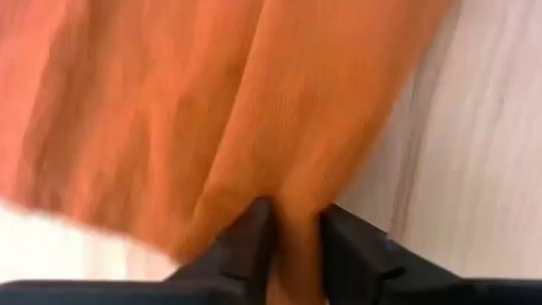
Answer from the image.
Point column 430, row 234 lies at roughly 0.110 m from the camera.
In this image, the depth of point column 86, row 127 is roughly 0.126 m.
The distance from the camera to point column 199, row 117 is 0.119 m.
Measured from the camera, point column 476, row 14 is 0.106 m away.
Along the camera's viewing axis, point column 286, row 58 is 0.111 m out.
Measured from the camera, point column 508, row 112 is 0.105 m away.
As far as I can tell, point column 462, row 45 is 0.108 m from the camera.
